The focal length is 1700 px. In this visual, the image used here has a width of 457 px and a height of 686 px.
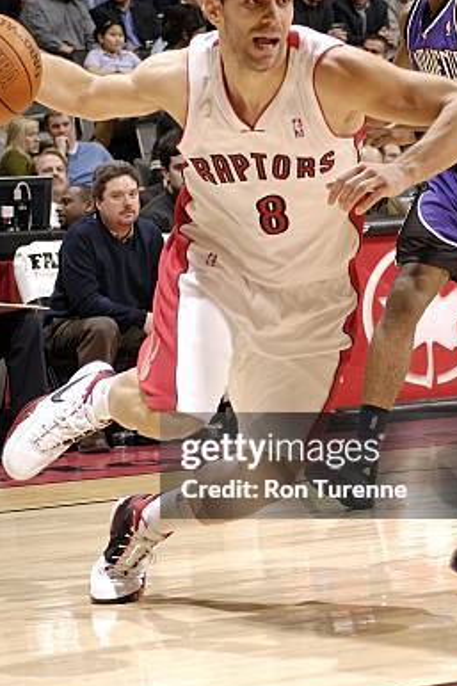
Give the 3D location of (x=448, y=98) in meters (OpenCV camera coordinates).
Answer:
(0.52, -0.57, 3.96)

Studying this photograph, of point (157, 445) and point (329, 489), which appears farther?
point (157, 445)

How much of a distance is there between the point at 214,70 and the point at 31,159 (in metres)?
5.27

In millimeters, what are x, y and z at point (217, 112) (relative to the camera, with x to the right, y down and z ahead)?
(-27, -584, 4295)

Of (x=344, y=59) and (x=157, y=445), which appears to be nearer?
(x=344, y=59)

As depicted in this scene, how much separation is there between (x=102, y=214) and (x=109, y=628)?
153 inches

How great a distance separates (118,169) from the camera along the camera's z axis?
25.8 ft

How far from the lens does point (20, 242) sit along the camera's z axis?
8271 mm

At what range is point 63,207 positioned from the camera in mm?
8919

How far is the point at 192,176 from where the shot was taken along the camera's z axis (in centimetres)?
440

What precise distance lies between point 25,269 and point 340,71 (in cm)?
421

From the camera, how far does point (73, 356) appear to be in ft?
25.6

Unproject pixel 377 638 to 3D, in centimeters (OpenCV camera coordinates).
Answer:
(34, 68, 394)

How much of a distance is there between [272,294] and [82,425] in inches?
25.3

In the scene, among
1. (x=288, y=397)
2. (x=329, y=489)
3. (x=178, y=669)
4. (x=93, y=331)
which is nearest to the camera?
(x=178, y=669)

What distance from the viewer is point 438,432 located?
766cm

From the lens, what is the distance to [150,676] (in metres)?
3.65

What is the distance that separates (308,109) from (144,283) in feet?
12.6

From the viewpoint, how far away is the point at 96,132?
10851 millimetres

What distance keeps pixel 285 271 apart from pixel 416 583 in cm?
95

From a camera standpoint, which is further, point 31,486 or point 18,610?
point 31,486

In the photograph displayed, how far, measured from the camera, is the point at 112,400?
4.47 meters

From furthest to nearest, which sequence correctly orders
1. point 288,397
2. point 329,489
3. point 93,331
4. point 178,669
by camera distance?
point 93,331 → point 329,489 → point 288,397 → point 178,669
